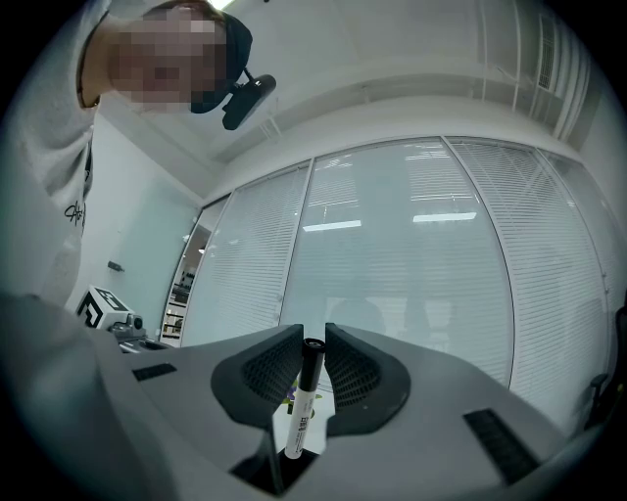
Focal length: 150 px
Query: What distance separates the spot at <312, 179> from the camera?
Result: Looks like 108.0 centimeters.
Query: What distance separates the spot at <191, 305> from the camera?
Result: Looks like 107.9 centimeters.
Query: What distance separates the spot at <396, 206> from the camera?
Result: Looks like 69.9 centimeters.
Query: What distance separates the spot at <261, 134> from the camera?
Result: Looks like 198.1 centimeters.
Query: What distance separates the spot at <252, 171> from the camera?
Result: Looks like 163.3 centimeters.
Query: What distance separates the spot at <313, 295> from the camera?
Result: Looks like 69.7 centimeters.
